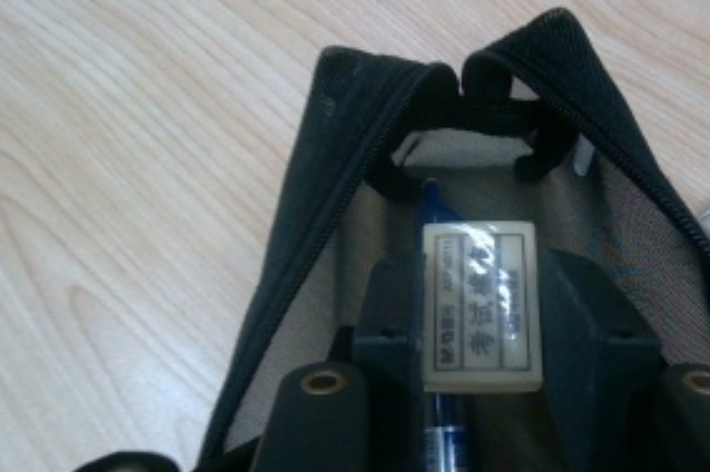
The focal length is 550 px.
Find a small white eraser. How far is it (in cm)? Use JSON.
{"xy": [482, 355], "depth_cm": 9.5}
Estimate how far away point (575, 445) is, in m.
0.082
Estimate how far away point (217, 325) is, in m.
0.169
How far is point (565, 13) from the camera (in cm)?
12.4
